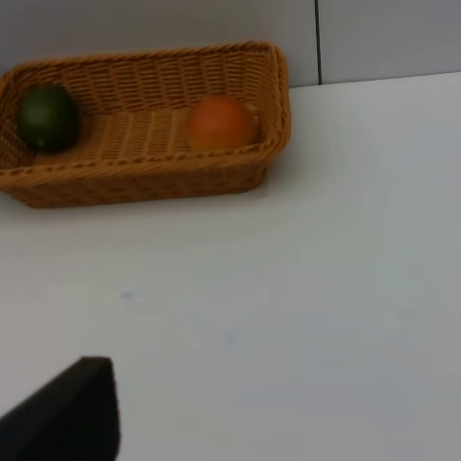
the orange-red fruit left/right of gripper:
Left
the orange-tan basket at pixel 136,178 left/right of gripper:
Left
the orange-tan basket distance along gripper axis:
38.7 centimetres
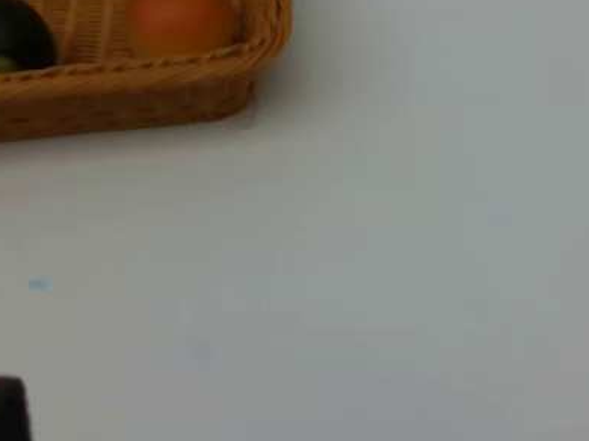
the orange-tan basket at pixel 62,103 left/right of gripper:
Left
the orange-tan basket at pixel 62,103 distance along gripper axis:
39.4 centimetres
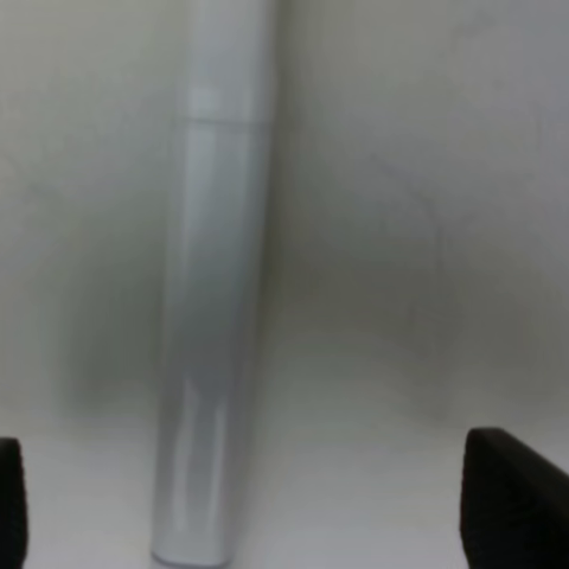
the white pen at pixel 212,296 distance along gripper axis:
2.4 centimetres
